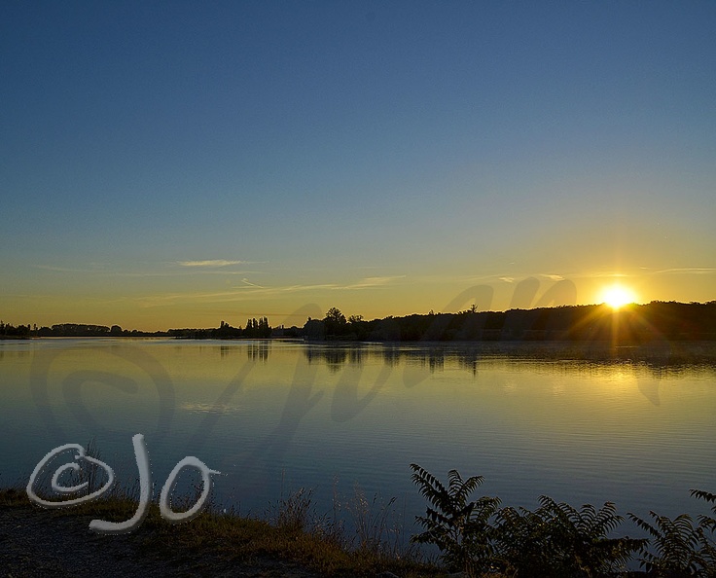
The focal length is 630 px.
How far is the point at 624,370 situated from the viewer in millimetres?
49844

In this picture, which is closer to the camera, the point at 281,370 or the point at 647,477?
the point at 647,477

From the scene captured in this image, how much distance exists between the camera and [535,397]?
3253 centimetres

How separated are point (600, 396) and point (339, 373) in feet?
73.2

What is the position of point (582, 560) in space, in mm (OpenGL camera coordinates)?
(2817, -3415, -7957)

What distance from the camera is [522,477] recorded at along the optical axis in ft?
50.7

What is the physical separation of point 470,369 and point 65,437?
124 ft

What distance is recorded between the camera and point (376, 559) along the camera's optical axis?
8344 mm

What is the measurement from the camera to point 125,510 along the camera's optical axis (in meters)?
10.1

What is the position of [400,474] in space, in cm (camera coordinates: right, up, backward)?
(105, -459, -1569)

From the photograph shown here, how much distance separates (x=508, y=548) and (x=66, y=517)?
6704 mm

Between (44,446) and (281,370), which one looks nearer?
(44,446)

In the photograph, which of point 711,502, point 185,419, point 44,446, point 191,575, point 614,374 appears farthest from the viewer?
point 614,374

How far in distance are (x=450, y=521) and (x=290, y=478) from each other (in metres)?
7.14

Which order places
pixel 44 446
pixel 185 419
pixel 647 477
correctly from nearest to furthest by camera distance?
1. pixel 647 477
2. pixel 44 446
3. pixel 185 419

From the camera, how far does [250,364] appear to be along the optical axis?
2375 inches

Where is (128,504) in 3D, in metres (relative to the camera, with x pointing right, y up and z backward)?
(-3.79, -3.57, -10.49)

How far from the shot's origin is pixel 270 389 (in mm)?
36312

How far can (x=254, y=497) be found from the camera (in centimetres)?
1341

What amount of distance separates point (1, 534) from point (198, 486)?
4.83 m

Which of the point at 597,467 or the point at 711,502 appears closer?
the point at 711,502

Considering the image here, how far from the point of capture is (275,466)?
16.6 meters

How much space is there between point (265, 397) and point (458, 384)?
13.0 meters
